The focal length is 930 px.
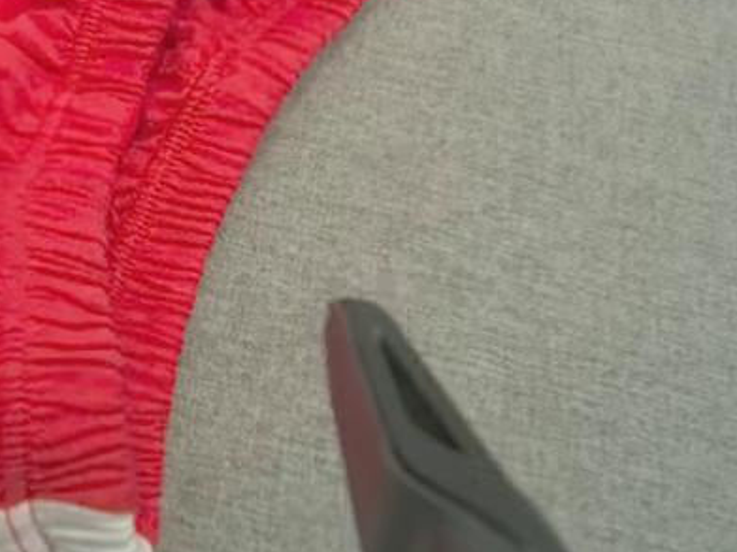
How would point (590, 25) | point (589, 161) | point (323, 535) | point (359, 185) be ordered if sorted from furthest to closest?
1. point (590, 25)
2. point (589, 161)
3. point (359, 185)
4. point (323, 535)

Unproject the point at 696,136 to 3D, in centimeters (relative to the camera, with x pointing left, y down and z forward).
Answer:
(-7.3, -3.2, 24.1)

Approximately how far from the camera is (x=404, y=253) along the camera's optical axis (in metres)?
0.196

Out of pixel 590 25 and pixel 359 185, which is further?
pixel 590 25

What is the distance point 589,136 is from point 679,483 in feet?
0.259

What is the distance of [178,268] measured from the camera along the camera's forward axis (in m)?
0.170

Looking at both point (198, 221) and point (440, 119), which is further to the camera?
point (440, 119)

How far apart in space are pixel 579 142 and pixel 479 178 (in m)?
0.029

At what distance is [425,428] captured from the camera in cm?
9.3

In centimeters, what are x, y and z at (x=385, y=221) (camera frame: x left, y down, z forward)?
(-0.3, -1.1, 19.8)

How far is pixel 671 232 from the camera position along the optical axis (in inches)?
8.75

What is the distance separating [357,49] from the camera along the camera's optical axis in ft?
0.722

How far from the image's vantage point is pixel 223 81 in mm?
184

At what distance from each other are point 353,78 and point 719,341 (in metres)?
0.092

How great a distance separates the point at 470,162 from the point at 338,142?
0.096 feet

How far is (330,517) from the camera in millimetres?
166

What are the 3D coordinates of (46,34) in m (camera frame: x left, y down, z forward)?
(0.064, -0.050, 0.181)

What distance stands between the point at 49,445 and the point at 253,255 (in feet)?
0.245

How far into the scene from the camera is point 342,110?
209 millimetres

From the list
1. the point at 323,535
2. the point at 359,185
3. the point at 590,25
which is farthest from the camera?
the point at 590,25

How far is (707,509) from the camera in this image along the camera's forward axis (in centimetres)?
19.2

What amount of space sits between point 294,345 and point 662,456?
71 mm
